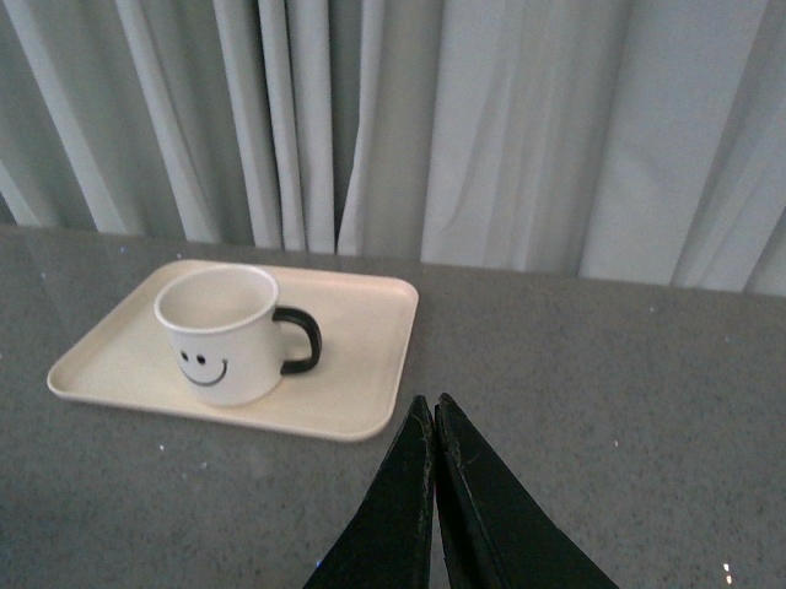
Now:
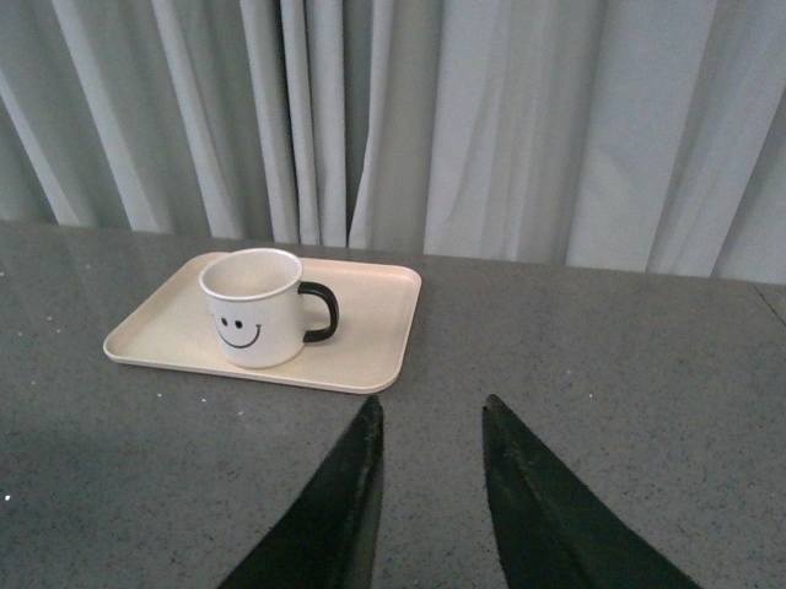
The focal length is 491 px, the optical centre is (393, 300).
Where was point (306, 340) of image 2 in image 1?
[284, 372]
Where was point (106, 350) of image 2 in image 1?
[49, 383]
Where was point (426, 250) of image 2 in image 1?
[424, 258]
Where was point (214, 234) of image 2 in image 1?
[188, 237]
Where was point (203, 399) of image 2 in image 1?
[161, 446]
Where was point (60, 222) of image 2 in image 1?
[19, 222]
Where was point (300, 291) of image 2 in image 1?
[275, 318]
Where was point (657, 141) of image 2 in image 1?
[693, 140]
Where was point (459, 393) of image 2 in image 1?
hidden
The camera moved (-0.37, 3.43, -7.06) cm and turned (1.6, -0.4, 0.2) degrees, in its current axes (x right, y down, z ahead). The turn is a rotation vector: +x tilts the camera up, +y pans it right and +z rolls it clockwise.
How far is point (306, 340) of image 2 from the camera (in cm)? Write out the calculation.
Same point in image 1: (284, 372)
Lens distortion: small
With the camera's turn undone = (284, 372) rotated by (-1.6, 0.4, -0.2) degrees = (287, 386)
Parallax in y = 386 − 340 = 46 px
Pixels from centre = 386 − 300 = 86 px
Depth = (focal length × move down − pixels from centre × move ahead) / parallax = (491 × 3.43 − 86 × (-7.06)) / 46 = (1684.13 − (-607.16)) / 46 = 2291.29 / 46 = 49.8 cm
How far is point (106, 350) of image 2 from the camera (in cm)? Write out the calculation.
Same point in image 1: (49, 383)
Lens distortion: small
With the camera's turn undone = (49, 383) rotated by (-1.6, 0.4, -0.2) degrees = (53, 398)
Parallax in x = 53 − 106 = -53 px
Pixels from centre = 53 − 393 = -340 px
Depth = (focal length × move right − pixels from centre × move ahead) / parallax = (491 × (-0.37) − (-340) × (-7.06)) / (-53) = (-181.67 − 2400.4) / (-53) = -2582.07 / (-53) = 48.7 cm
